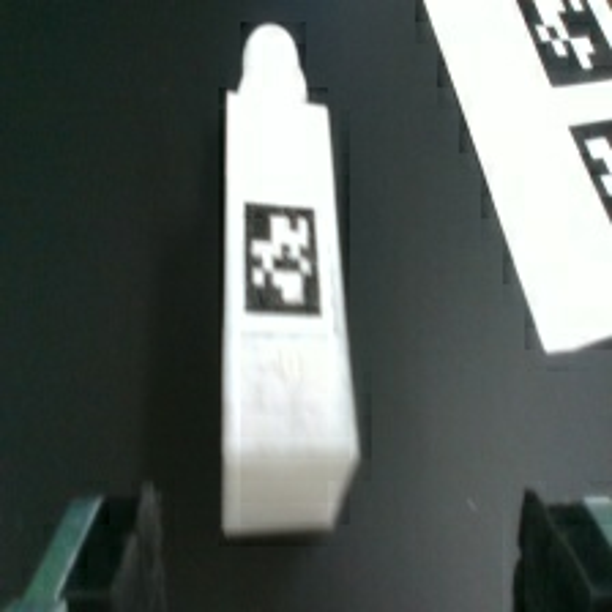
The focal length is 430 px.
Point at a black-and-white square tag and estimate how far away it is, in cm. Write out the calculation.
Position in the image: (282, 266)
Edge pixels: (247, 258), (315, 258)
Size in pixels = 315 - 247 = 68 px
Physical size ≈ 1.8 cm
Depth = focal length × physical size / size in pixels = 430 × 1.8 / 68 = 11.4 cm
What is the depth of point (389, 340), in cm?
14.8
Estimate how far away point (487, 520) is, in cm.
13.3
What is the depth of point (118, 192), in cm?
14.9
